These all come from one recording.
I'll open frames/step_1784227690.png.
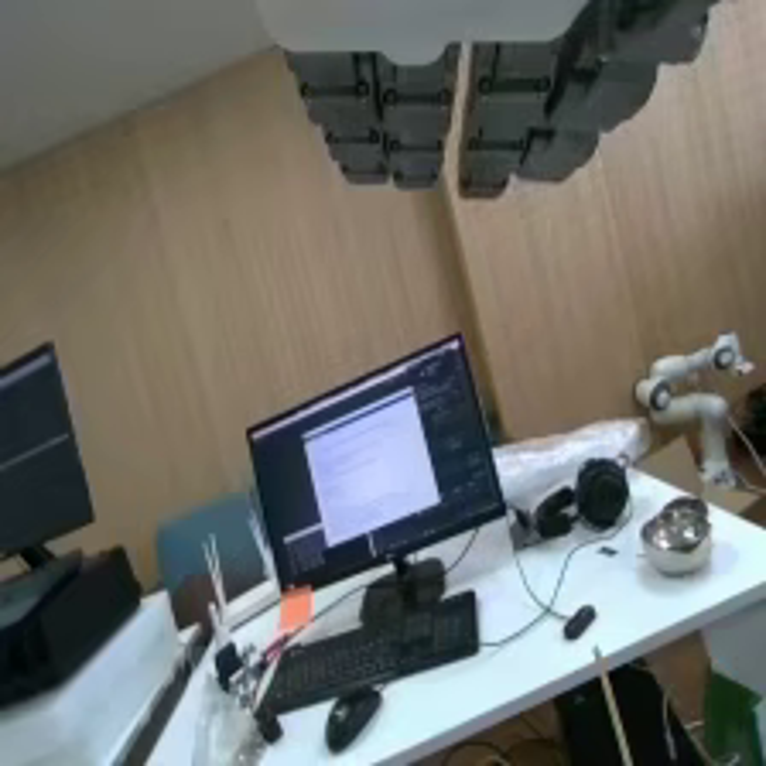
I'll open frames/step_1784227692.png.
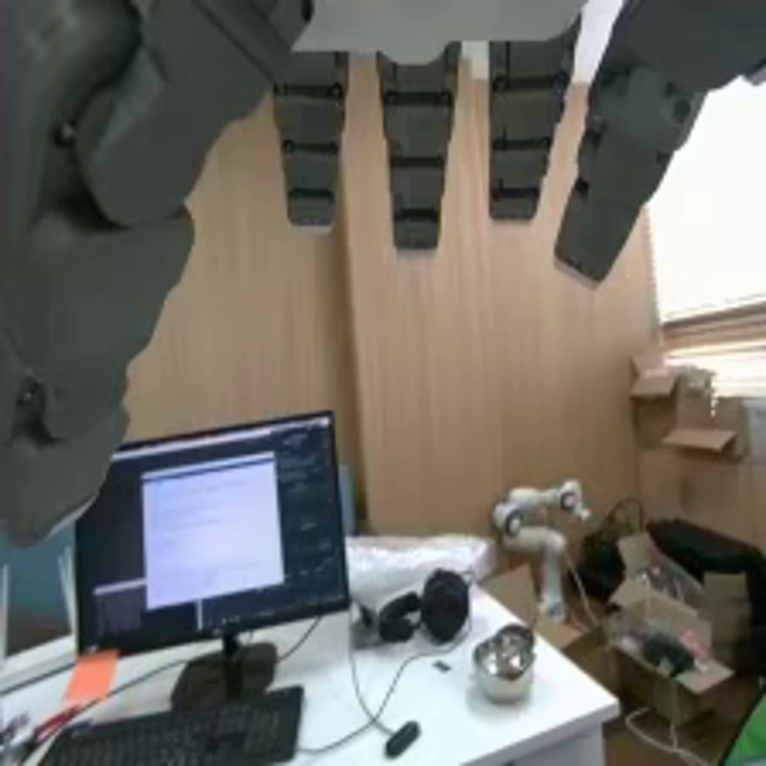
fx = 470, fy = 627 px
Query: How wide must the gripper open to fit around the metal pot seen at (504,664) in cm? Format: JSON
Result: {"value_cm": 9.6}
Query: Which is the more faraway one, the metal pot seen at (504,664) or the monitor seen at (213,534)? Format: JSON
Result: {"value": "monitor"}
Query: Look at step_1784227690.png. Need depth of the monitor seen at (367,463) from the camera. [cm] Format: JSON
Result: {"value_cm": 107.5}
